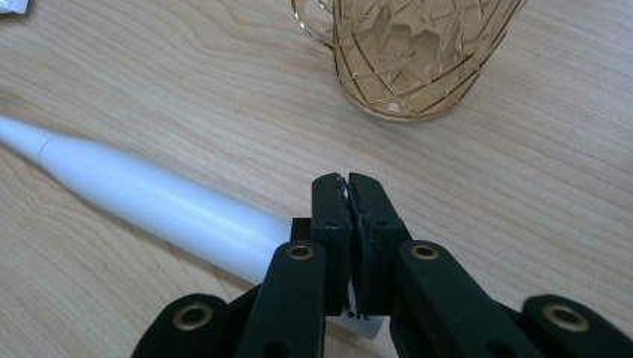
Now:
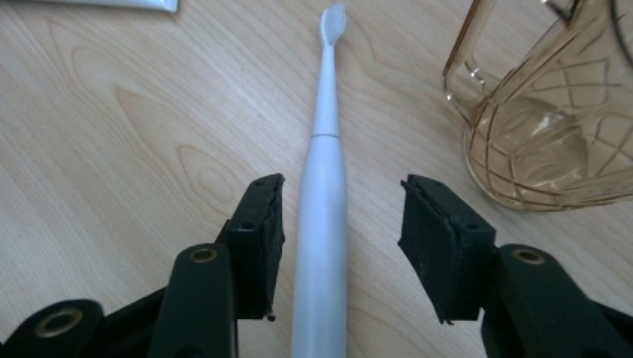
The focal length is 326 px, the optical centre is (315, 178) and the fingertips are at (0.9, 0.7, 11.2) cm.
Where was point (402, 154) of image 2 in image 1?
[272, 95]
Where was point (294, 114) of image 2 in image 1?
[153, 81]
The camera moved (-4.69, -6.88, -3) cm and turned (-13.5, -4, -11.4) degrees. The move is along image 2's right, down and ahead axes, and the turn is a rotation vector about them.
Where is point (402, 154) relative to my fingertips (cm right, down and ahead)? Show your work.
Same point in image 1: (272, 95)
Lens distortion: small
Without the rotation = (272, 95) rotated by (13.5, 4, 11.4) degrees = (319, 2)
Parallax in y = 2 - 154 = -152 px
Pixels from centre = 2 - 178 = -176 px
Depth = (focal length × move down - pixels from centre × move ahead) / parallax = (326 × (-6.88) - (-176) × (-3)) / (-152) = (-2242.88 - 528) / (-152) = -2770.88 / (-152) = 18.2 cm
Right of the camera = (x - centre x) × depth / focal length = (402 - 315) × 18.2 / 326 = 4.9 cm
Down from the camera = (y - centre y) × depth / focal length = (154 - 178) × 18.2 / 326 = -1.3 cm
From the fingertips = (right, down, depth) - fingertips = (4.9, -1.3, 18.2) - (0.9, 0.7, 11.2) = (4.0, -2.0, 7.0) cm
If I closed now, would that point be between the fingertips? no
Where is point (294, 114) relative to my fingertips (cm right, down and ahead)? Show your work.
Same point in image 1: (153, 81)
Lens distortion: small
Without the rotation = (153, 81) rotated by (13.5, 4, 11.4) degrees = (195, -38)
Parallax in y = -38 - 114 = -152 px
Pixels from centre = -38 - 178 = -216 px
Depth = (focal length × move down - pixels from centre × move ahead) / parallax = (326 × (-6.88) - (-216) × (-3)) / (-152) = (-2242.88 - 648) / (-152) = -2890.88 / (-152) = 19.0 cm
Right of the camera = (x - centre x) × depth / focal length = (294 - 315) × 19.0 / 326 = -1.2 cm
Down from the camera = (y - centre y) × depth / focal length = (114 - 178) × 19.0 / 326 = -3.7 cm
From the fingertips = (right, down, depth) - fingertips = (-1.2, -3.7, 19.0) - (0.9, 0.7, 11.2) = (-2.1, -4.4, 7.8) cm
If I closed now, would that point be between the fingertips? no
